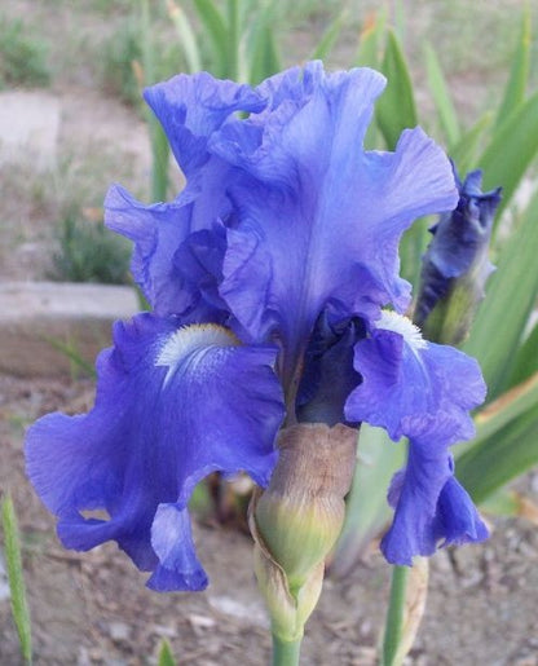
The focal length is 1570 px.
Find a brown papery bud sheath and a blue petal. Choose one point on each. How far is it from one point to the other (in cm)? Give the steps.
Brown papery bud sheath: at (307, 497), depth: about 41.3 cm
Blue petal: at (321, 207), depth: about 39.9 cm
Difference across the image: about 7.5 cm
Depth difference = 41.3 - 39.9 = 1.4 cm
Distance = sqrt(difference across the image^2 + depth difference^2) = sqrt(7.5^2 + 1.4^2) = 7.6 cm
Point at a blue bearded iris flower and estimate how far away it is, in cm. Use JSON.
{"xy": [263, 322], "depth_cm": 41.0}
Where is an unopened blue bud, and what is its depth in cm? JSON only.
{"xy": [457, 264], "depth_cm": 51.7}
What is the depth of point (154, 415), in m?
0.391
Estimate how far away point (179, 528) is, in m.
0.385
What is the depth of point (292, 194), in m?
0.398
